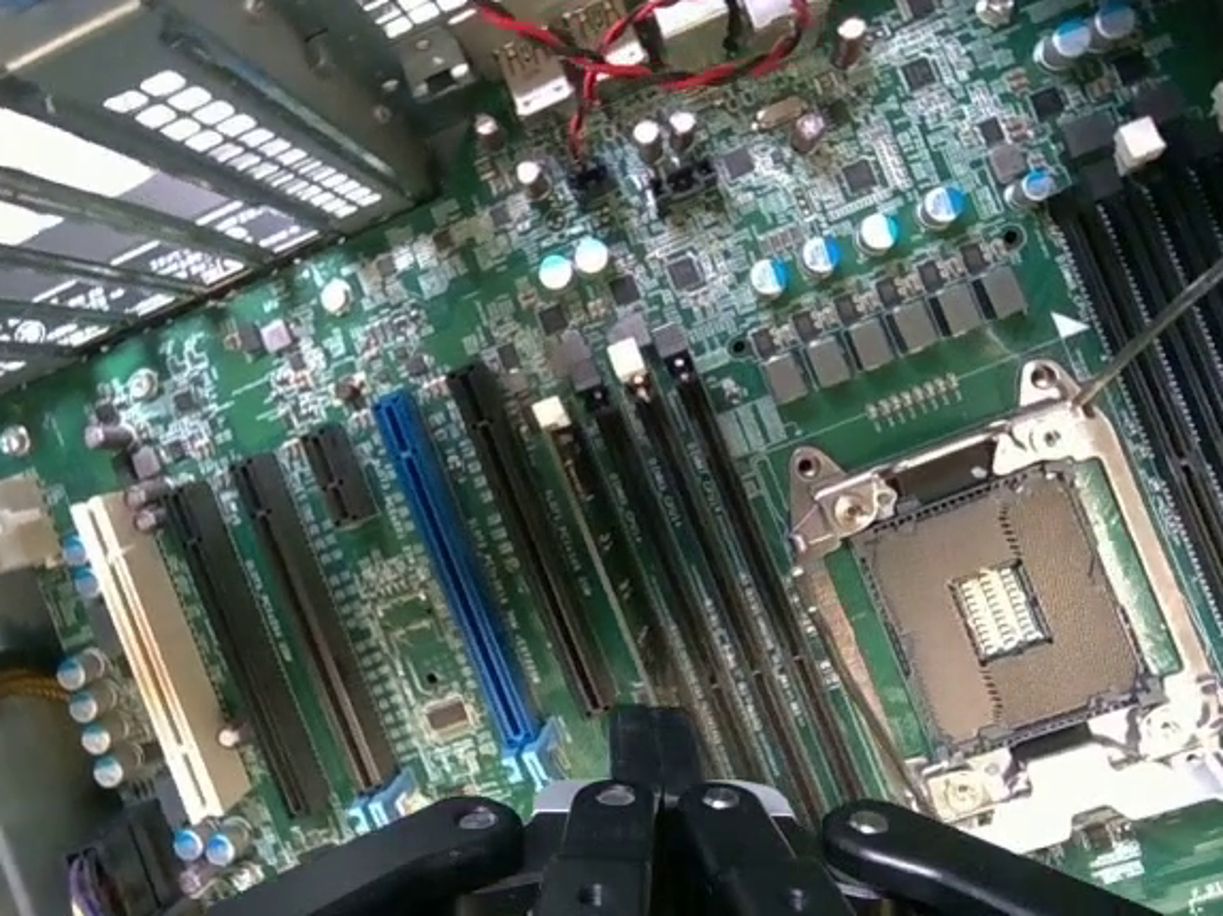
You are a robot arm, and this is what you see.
Q1. Does the cpu socket at (1000, 599) measure less than 10 cm from side to side?
A1. Yes

Q2. Range to the cpu socket at (1000, 599)? [centimetres]
A2. About 19.5 cm.

